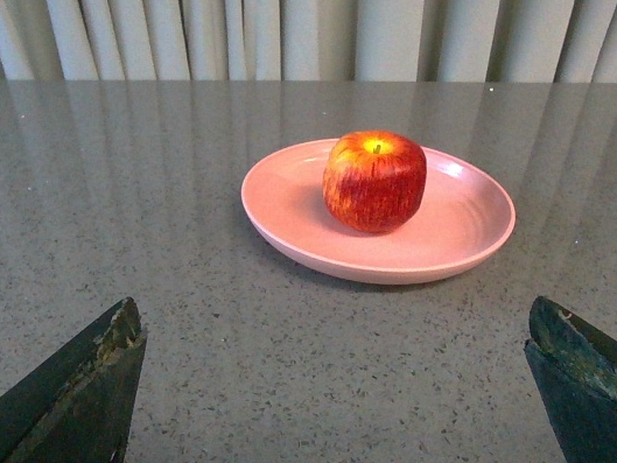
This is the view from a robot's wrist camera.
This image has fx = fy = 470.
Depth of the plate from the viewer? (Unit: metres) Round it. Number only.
0.34
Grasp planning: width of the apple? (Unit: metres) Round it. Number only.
0.07
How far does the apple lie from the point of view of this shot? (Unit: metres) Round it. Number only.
0.29
